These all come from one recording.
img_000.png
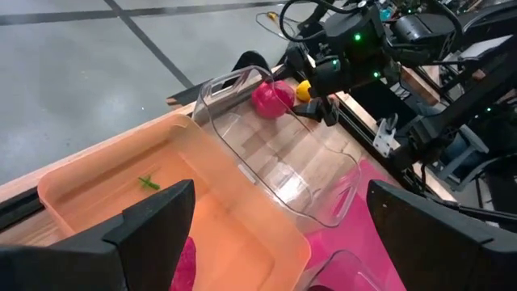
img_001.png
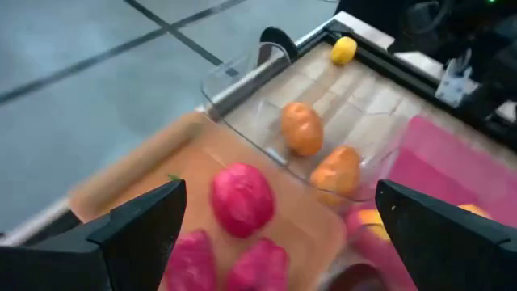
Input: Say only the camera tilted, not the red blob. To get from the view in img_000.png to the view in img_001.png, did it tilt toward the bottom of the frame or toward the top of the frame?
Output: Toward the top of the frame
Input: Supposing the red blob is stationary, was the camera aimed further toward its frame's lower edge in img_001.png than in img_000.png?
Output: No
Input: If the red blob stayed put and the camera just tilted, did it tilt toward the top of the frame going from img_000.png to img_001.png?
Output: Yes
